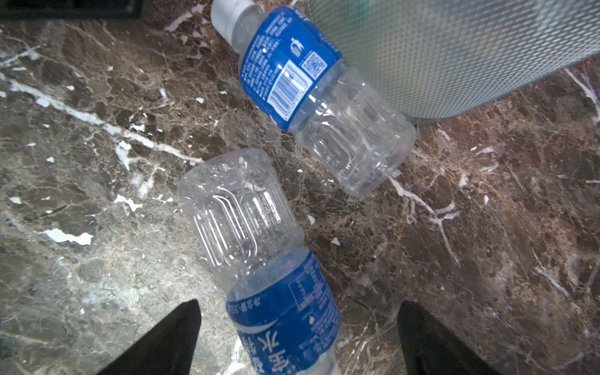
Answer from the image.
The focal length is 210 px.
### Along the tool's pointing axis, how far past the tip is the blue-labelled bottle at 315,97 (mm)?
80

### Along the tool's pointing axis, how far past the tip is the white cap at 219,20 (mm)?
116

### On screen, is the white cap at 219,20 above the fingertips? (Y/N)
Y

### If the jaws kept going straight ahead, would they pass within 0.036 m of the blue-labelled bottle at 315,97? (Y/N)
N

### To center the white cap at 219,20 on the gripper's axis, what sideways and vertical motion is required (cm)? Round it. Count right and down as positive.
(-5, -12)

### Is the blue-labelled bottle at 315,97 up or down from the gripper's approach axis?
up

